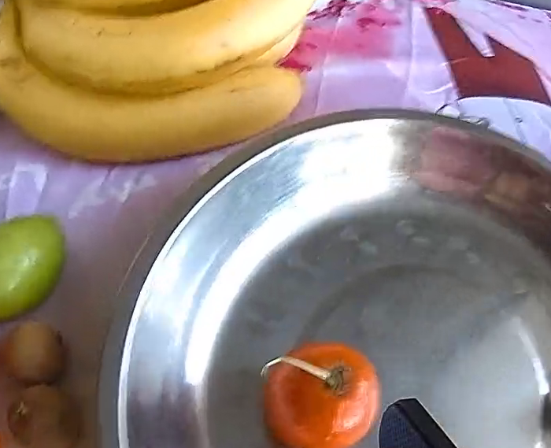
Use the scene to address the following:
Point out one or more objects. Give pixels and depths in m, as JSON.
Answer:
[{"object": "steel bowl", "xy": [404, 143], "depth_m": 0.209}, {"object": "tangerine", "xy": [319, 397], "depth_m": 0.138}]

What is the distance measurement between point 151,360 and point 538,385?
0.16m

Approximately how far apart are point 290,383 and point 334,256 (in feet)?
0.23

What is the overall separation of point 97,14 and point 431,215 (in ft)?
0.59

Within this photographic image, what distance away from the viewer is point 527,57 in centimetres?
31.1

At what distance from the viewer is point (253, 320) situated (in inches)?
7.14

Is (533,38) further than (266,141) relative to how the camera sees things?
Yes

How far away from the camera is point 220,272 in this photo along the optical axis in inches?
7.14

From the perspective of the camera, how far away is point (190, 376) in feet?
0.53

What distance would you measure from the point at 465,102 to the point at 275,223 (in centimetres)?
15.5

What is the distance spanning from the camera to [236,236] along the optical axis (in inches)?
7.36

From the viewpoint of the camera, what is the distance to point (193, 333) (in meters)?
0.17

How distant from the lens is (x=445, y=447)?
3.39 inches

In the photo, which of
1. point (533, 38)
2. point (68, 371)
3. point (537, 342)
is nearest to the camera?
point (68, 371)

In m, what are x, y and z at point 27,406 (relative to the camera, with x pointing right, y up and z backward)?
(-0.081, -0.061, -0.137)

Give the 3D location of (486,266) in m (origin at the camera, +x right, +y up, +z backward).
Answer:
(0.096, -0.017, -0.204)

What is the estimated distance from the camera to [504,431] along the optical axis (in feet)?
0.53

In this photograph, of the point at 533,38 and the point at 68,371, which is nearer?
the point at 68,371
